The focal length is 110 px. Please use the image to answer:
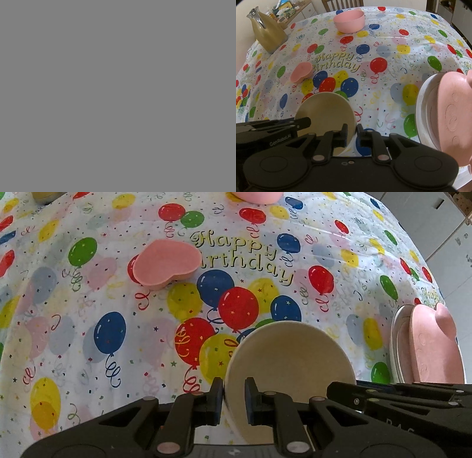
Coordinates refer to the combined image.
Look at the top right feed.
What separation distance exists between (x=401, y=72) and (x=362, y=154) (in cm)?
19.9

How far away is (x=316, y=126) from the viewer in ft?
0.589

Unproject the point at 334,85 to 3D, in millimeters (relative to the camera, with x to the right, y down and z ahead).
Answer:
(-40, -34, 257)

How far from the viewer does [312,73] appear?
0.290 metres

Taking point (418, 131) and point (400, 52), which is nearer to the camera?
point (418, 131)

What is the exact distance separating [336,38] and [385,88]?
25.0 cm

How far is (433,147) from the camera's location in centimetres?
13.4

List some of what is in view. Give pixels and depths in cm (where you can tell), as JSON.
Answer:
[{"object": "pink animal-shaped plate", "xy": [454, 115]}, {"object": "white plate", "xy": [423, 112], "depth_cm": 16.9}, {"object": "gold jug", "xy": [267, 35], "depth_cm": 34.1}]

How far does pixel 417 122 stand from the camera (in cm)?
16.0

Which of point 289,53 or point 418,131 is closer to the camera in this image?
point 418,131

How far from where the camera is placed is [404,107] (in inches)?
8.03

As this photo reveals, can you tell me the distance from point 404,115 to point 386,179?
0.181 m

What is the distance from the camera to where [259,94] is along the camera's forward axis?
0.307 meters

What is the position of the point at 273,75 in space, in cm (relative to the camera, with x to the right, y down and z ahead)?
(-30.2, -9.8, 33.5)

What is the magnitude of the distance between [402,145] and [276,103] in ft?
1.116

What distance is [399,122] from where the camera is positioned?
195 mm

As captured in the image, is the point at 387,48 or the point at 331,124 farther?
the point at 387,48

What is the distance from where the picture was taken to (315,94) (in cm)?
17.1
